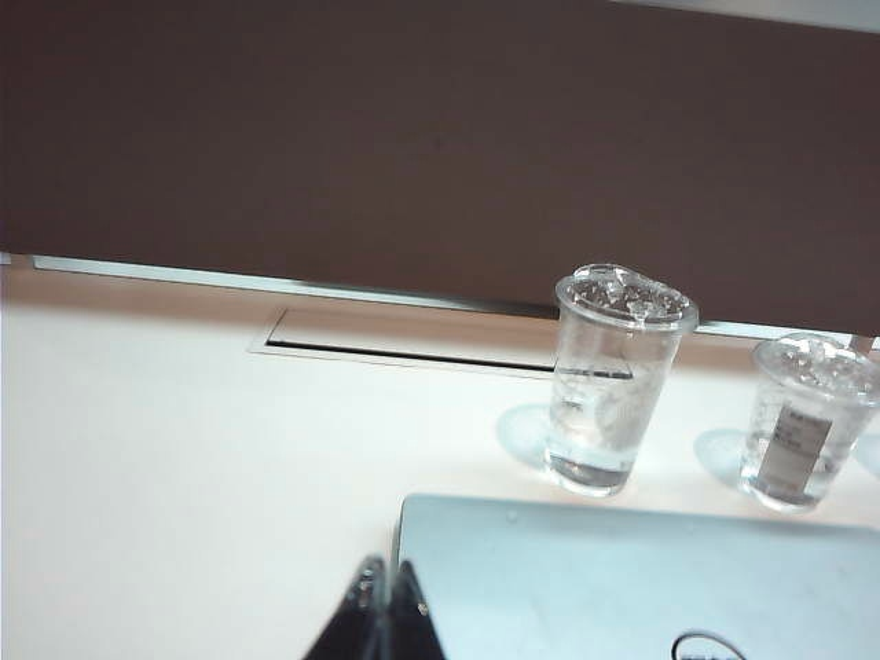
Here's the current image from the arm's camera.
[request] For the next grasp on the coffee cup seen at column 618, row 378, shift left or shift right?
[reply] Right
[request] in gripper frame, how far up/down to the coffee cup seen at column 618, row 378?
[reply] Down by 14.8 cm
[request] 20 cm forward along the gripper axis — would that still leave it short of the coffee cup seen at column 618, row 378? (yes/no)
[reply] Yes
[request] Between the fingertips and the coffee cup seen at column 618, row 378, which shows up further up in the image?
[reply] The coffee cup seen at column 618, row 378
